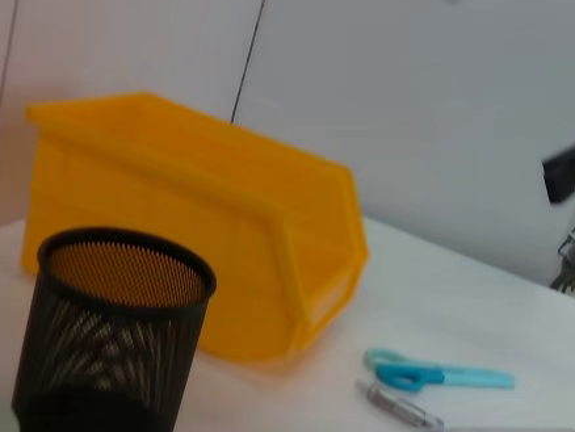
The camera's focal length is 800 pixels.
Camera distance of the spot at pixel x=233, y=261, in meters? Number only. 0.492
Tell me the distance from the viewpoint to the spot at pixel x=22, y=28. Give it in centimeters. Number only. 56.5
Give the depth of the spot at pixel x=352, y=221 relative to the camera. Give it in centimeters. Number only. 59.4
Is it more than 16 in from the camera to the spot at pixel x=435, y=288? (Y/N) Y
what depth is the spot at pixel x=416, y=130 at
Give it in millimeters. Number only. 888
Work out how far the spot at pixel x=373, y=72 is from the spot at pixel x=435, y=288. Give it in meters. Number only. 0.270
